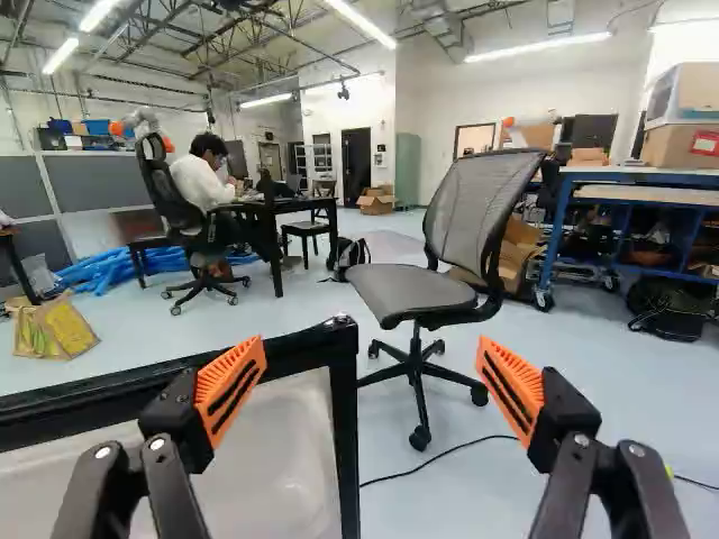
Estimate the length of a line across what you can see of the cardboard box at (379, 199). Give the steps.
Actual size ~ 83.8 cm
Opposite edges: (357, 204), (394, 197)
Apparent size = sqrt((394 - 357)**2 + (204 - 197)**2) = 38 px
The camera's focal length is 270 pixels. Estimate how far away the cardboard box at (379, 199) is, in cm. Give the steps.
Distance = focal length * actual size / apparent size = 270 * 83.8 / 38 = 595.4 cm
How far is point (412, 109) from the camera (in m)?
6.139
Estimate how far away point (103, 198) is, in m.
2.633
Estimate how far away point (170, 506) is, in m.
0.081
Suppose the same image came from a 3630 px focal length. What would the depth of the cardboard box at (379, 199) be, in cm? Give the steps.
Distance = focal length * actual size / apparent size = 3630 * 83.8 / 38 = 8005.1 cm
